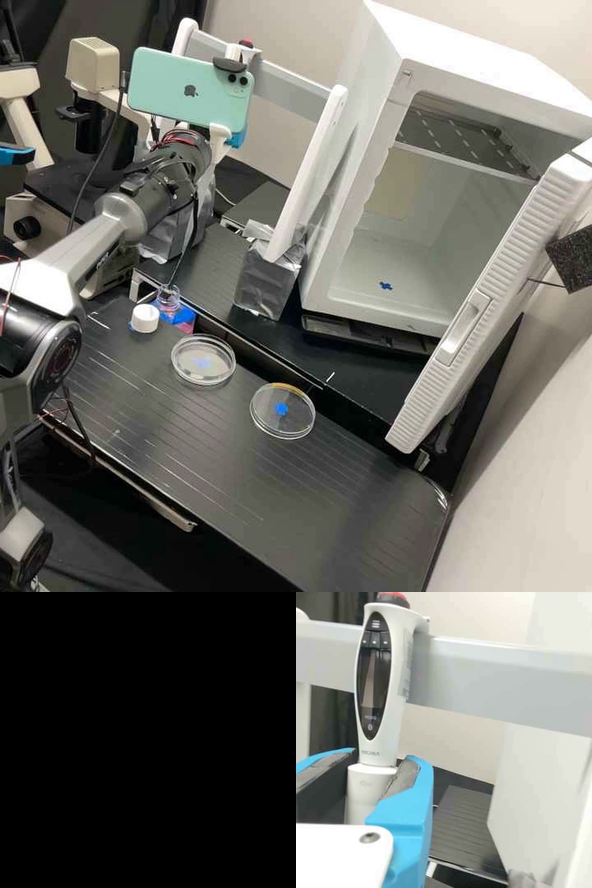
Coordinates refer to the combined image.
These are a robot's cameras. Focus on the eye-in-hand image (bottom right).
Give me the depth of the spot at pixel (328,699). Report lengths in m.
1.105 m
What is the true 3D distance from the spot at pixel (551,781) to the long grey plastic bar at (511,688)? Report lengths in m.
0.168 m
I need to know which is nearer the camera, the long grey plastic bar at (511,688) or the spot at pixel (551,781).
the long grey plastic bar at (511,688)
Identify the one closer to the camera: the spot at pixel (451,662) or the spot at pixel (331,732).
the spot at pixel (451,662)
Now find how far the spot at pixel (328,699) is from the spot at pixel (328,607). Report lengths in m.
0.339 m
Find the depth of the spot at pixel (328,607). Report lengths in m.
0.934 m
